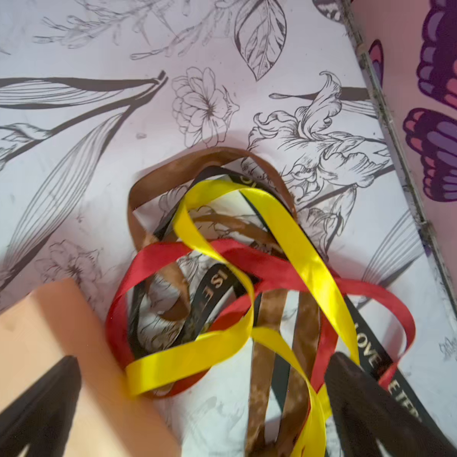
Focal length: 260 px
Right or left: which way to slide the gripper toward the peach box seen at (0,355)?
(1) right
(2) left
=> 2
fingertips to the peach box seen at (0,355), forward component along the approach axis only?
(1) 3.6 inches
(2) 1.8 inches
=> 2
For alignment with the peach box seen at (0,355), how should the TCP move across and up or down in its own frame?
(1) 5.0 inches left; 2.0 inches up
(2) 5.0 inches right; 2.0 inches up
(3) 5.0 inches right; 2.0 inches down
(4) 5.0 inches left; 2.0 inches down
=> 4
